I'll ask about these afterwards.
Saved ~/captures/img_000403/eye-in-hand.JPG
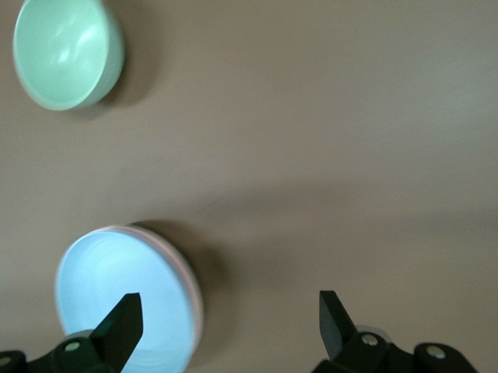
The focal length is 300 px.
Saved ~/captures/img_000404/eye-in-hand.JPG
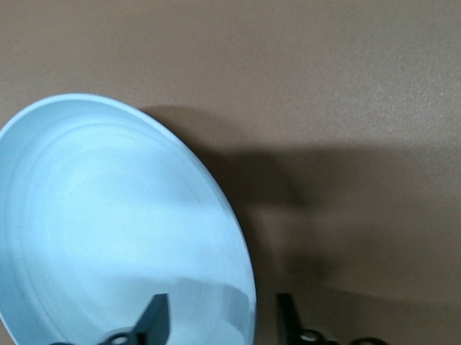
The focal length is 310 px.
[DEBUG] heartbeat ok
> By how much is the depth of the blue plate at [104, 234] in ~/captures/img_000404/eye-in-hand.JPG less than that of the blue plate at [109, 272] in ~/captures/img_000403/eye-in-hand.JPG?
163 millimeters
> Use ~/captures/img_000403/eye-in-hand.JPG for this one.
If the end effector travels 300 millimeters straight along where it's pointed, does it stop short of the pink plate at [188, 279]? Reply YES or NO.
NO
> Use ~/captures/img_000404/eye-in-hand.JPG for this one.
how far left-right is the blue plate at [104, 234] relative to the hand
left by 76 millimeters
